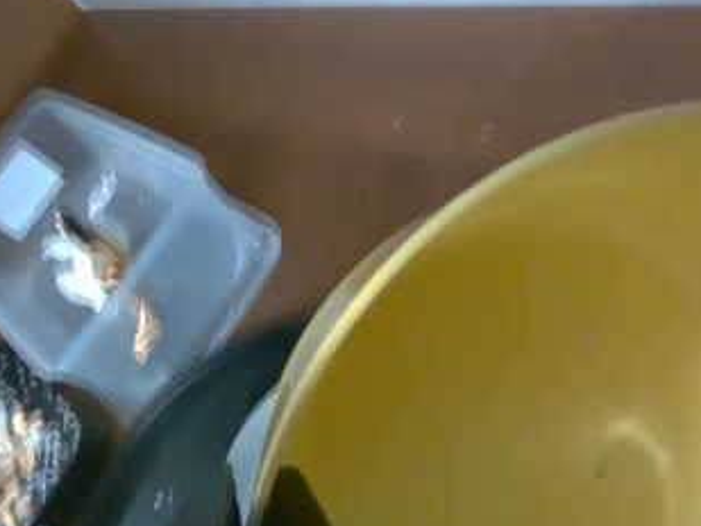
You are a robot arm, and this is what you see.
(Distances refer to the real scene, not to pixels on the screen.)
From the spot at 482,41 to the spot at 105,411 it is 17 inches.
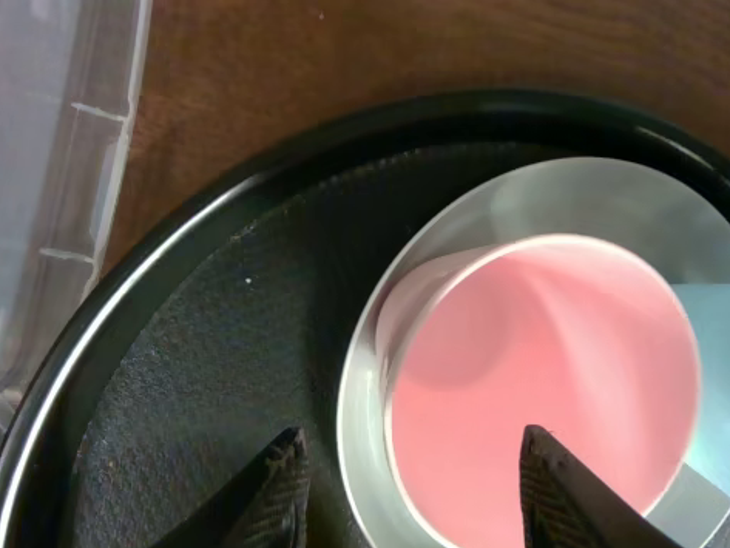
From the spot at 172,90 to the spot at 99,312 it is 3 inches.
